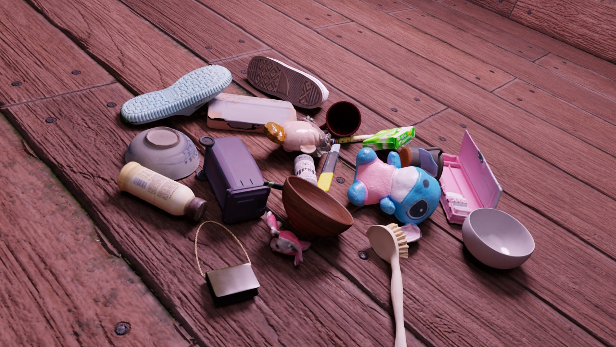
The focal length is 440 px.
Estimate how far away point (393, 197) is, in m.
0.864
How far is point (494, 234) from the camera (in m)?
0.847
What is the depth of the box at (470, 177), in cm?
100.3
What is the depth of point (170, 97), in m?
0.992
